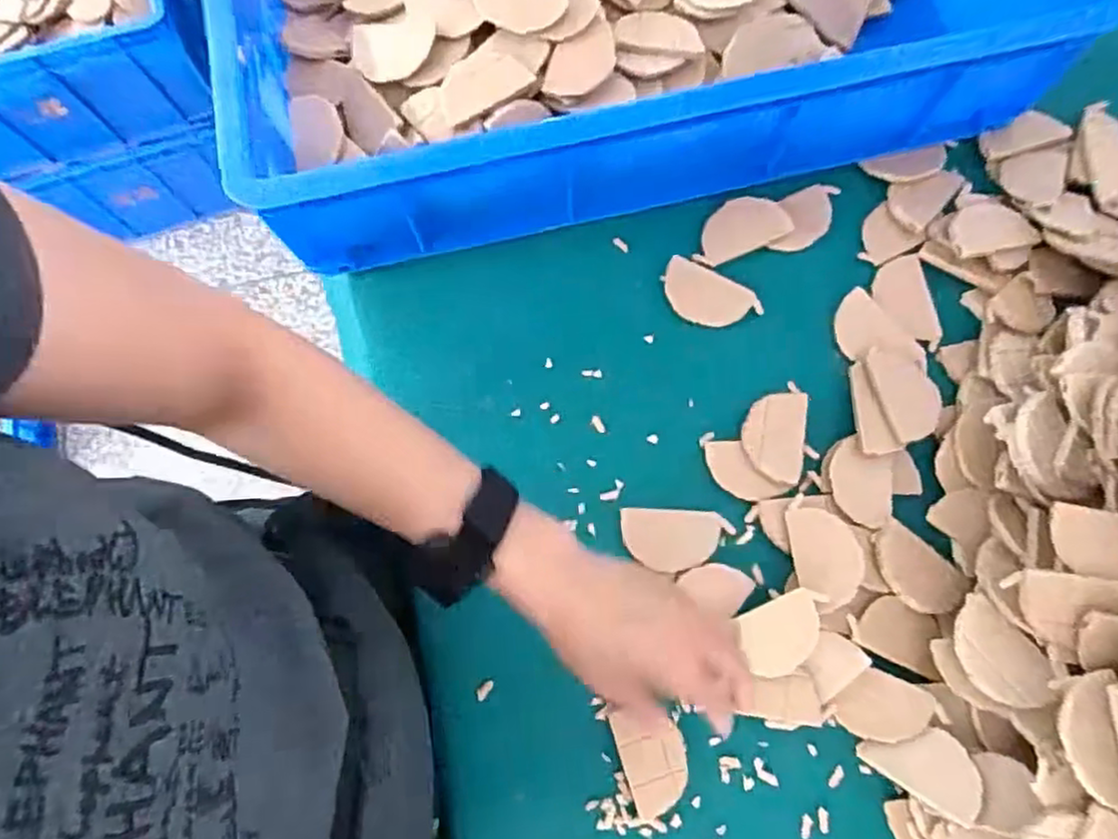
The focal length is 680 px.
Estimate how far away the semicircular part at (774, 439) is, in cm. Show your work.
Edges: (787, 391), (787, 488)
Actual size ≈ 7.1 cm
Size in pixels = 488 - 391 = 97 px
Distance = focal length * actual size / size in pixels = 680 * 7.1 / 97 = 49.8 cm
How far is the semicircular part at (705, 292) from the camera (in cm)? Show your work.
Edges: (665, 269), (762, 312)
Actual size ≈ 8.3 cm
Size in pixels = sqrt((762 - 665)^2 + (312 - 269)^2) = 106 px
Distance = focal length * actual size / size in pixels = 680 * 8.3 / 106 = 53.2 cm
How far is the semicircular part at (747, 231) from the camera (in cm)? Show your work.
Edges: (701, 254), (791, 218)
Actual size ≈ 7.7 cm
Size in pixels = sqrt((791 - 701)^2 + (254 - 218)^2) = 97 px
Distance = focal length * actual size / size in pixels = 680 * 7.7 / 97 = 54.0 cm
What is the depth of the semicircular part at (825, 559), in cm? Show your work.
Edges: (808, 506), (832, 611)
Actual size ≈ 7.3 cm
Size in pixels = sqrt((832 - 808)^2 + (611 - 506)^2) = 108 px
Distance = focal length * actual size / size in pixels = 680 * 7.3 / 108 = 46.0 cm
